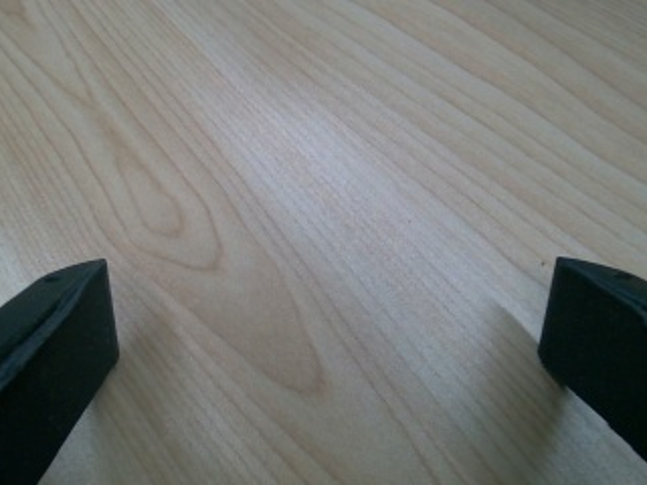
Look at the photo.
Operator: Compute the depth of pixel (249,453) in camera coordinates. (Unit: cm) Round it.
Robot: It's about 8 centimeters away.
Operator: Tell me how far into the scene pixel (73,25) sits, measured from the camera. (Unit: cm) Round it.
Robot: 13 centimeters or so.
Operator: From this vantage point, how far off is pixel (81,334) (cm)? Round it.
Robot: 7 centimeters.
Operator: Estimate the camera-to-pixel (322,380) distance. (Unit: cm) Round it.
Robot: It's about 9 centimeters away.
